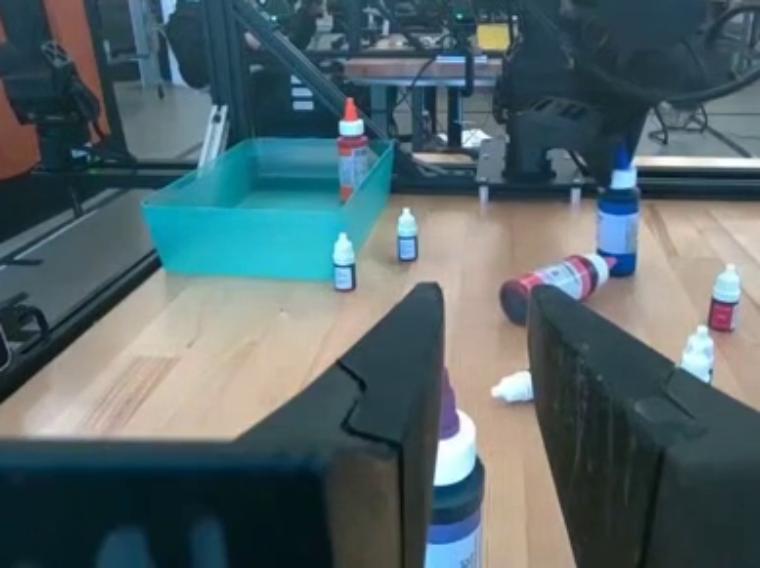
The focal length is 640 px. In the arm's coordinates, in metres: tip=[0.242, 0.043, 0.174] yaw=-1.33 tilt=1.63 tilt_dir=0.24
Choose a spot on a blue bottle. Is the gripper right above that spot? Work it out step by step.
Blue bottle: pixel (620, 198)
Going straight down, the gripper lands: below the picture
Error right in the picture ≈ 0.143 m
Error up in the picture ≈ 0.409 m
Picture right, in the arm's axes = (cos(yaw), sin(yaw)) = (cos(-1.33), sin(-1.33)) = (0.238, -0.971)
Picture up, in the arm's axes = (-sin(yaw), cos(yaw)) = (0.971, 0.238)
Move = error right × picture right + error up × picture up = 0.143 × (0.238, -0.971) + 0.409 × (0.971, 0.238) = (0.431, -0.042) m
Goal = tip + move = (0.242, 0.043) + (0.431, -0.042) = (0.673, 0.001) m
Length of the move = √(0.431² + (-0.042)²) = 0.433 m
Lined up (within 0.02 m)? 0.433 ≥ 0.02, so no
